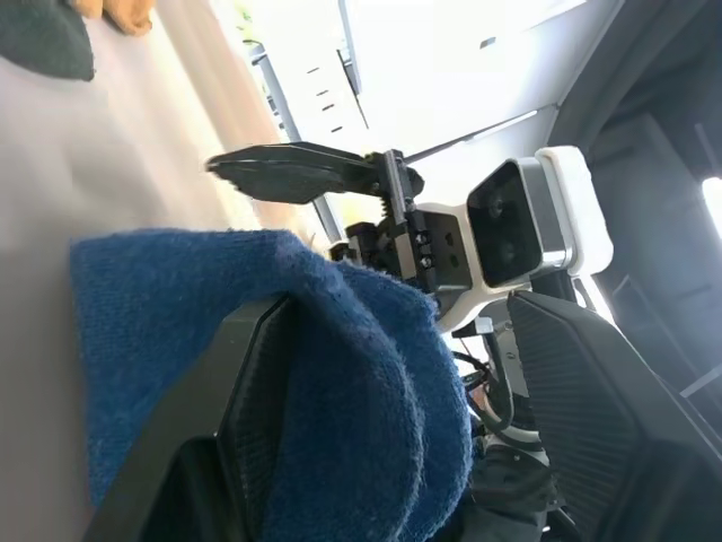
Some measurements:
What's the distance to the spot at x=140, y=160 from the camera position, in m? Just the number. 0.190
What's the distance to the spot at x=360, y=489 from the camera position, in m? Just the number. 0.089
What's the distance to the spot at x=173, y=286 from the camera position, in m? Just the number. 0.110
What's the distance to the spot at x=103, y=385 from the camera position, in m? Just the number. 0.103
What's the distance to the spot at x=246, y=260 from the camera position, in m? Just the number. 0.107
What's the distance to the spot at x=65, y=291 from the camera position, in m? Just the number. 0.115
